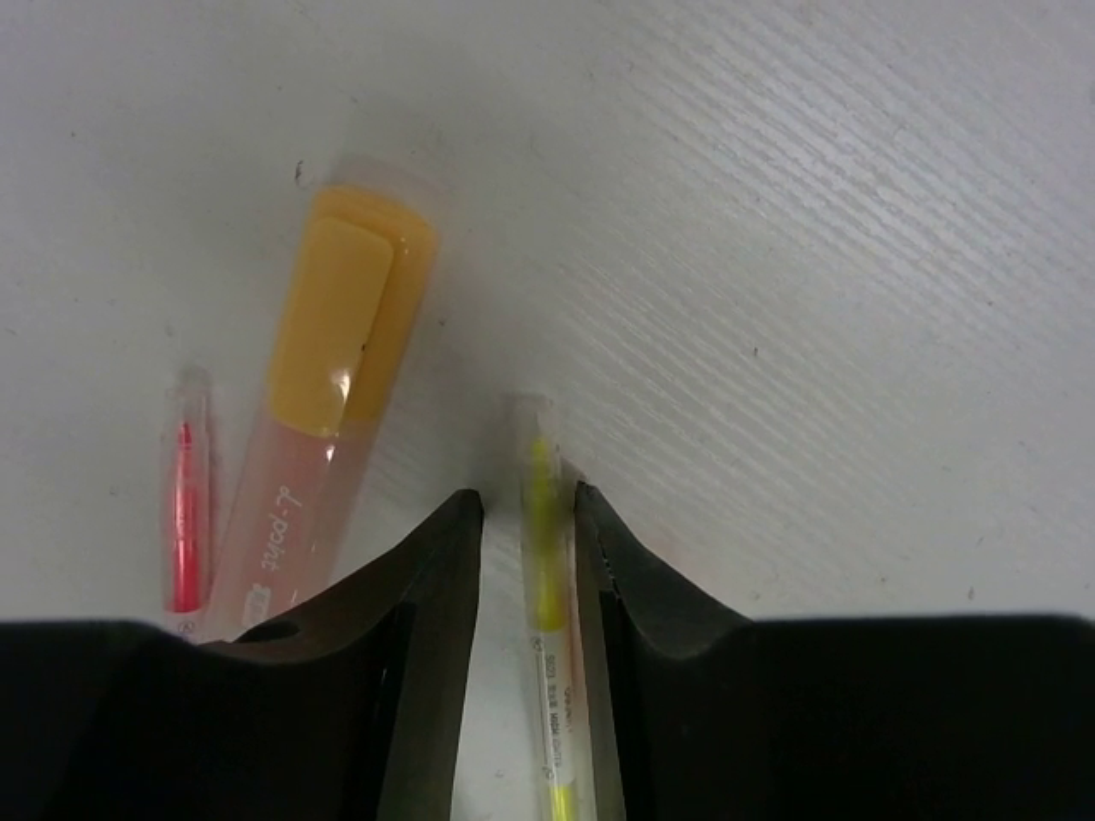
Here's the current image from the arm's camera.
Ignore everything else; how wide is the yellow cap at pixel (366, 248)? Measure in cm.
Approximately 2.3 cm.
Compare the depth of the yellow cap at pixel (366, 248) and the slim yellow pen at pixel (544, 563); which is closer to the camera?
The nearer one is the yellow cap.
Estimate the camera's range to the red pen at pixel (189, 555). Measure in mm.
Close to 155 mm.
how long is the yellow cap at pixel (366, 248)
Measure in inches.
My estimate is 1.9 in.
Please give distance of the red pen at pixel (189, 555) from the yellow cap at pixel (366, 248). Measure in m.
It's about 0.087 m.
